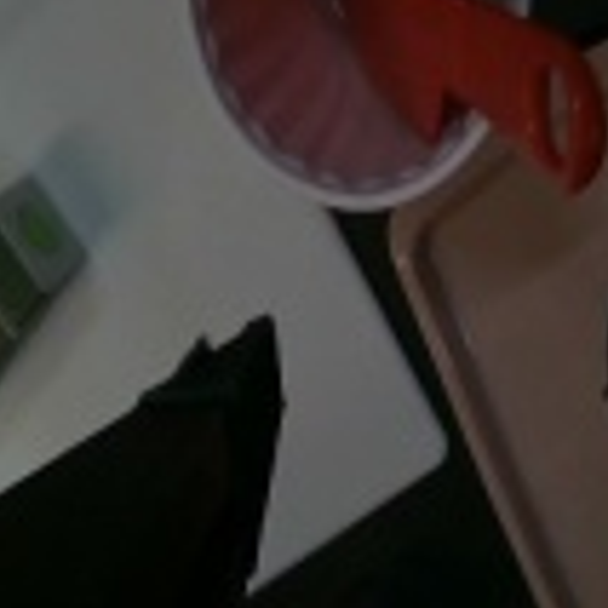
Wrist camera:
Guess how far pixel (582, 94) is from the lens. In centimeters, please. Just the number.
17.1
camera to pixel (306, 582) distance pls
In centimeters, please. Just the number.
43.2
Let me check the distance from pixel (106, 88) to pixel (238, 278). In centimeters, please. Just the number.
8.3
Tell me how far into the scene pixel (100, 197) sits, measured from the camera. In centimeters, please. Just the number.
40.7
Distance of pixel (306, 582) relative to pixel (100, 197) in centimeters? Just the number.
16.4
